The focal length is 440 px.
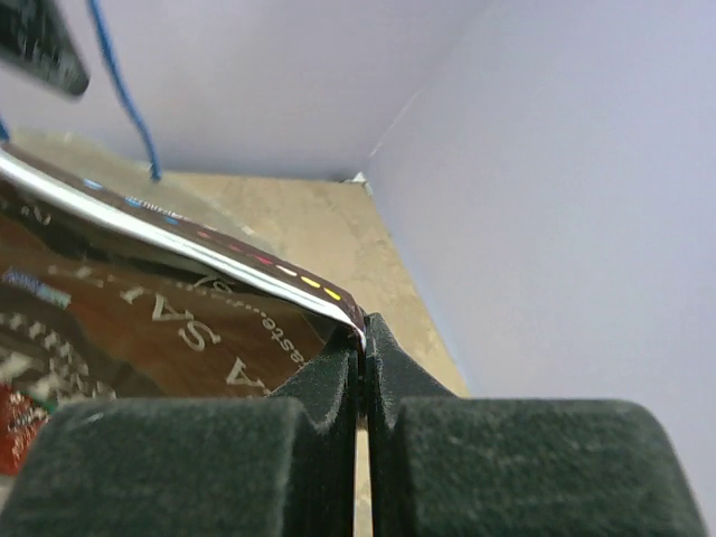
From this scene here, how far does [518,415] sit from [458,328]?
0.751 metres

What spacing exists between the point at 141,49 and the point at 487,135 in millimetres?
503

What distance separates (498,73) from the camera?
2.221 ft

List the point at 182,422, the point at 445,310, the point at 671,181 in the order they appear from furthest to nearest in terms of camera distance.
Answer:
the point at 445,310
the point at 671,181
the point at 182,422

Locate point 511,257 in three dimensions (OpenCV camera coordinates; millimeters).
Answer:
(227, -26, 681)

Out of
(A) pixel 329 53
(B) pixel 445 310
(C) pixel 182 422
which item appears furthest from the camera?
(B) pixel 445 310

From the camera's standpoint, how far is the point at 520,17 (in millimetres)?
642

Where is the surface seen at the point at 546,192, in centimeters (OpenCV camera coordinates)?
(26.2, -11.8, 63.2)

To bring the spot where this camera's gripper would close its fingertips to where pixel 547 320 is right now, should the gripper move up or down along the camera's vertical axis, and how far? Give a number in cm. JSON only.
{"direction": "down", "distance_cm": 5.2}

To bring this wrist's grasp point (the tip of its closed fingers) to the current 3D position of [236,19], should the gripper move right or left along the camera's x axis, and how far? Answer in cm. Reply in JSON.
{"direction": "left", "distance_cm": 16.4}

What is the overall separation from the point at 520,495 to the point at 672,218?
1.993 ft

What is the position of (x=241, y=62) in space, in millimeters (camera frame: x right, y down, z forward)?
(-174, -297, 610)

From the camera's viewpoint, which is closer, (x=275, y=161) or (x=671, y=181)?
(x=671, y=181)

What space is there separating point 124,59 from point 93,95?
2.69 inches

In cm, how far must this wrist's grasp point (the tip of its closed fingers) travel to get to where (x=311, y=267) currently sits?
57.2

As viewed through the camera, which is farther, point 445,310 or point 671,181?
point 445,310

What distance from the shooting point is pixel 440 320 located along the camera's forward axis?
0.795m

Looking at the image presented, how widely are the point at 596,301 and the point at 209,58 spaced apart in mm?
616

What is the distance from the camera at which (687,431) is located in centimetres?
51.7

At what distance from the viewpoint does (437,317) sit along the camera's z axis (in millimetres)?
800

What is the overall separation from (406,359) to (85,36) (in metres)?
0.597

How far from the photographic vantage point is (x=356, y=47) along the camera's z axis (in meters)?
0.668

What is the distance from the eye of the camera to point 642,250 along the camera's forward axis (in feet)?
1.778

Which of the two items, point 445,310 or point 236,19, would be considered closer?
point 236,19

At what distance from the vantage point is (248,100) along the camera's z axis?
0.670m

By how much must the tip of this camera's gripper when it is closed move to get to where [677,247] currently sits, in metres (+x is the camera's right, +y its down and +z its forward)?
(0.371, -0.047, 0.364)

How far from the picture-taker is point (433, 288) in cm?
80.3
